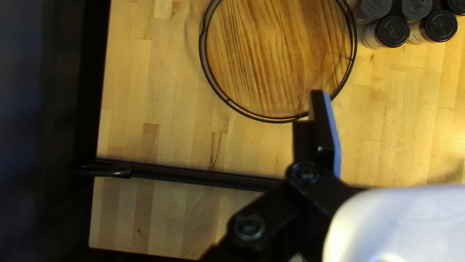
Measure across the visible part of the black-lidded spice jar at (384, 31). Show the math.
Real span ≈ 3.9 cm
Opposite edges: (384, 18), (386, 47)
Span in pixels = √((386 - 384)² + (47 - 18)²) = 29 px
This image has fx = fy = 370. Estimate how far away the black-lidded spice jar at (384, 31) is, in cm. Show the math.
Distance from the camera = focal length · real span / span in pixels = 370 · 3.9 / 29 = 49.8 cm
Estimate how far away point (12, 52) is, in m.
0.612
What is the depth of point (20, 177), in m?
0.646
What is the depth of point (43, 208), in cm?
70.9
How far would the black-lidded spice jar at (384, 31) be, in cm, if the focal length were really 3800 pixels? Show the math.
Distance from the camera = focal length · real span / span in pixels = 3800 · 3.9 / 29 = 511.0 cm
